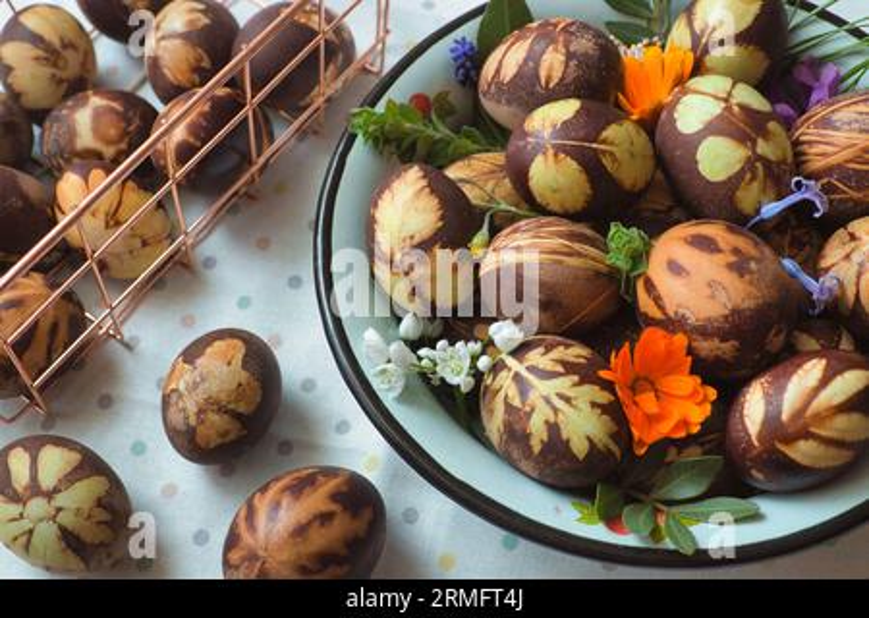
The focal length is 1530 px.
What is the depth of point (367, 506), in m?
0.540
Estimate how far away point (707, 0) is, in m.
0.576
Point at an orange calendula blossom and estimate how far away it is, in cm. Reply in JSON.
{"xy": [659, 389], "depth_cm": 52.3}
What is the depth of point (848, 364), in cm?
50.3
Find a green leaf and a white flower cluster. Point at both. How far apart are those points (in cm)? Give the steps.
Green leaf: pixel (717, 508), depth ≈ 52.0 cm
White flower cluster: pixel (433, 358), depth ≈ 54.6 cm
Gap in the image plane ≈ 10.9 cm
Depth gap = 54.6 - 52.0 = 2.6 cm
Distance = √(gap in the image plane² + depth gap²) = √(10.9² + 2.6²) = 11.2 cm
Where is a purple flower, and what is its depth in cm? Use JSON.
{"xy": [804, 87], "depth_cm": 59.2}
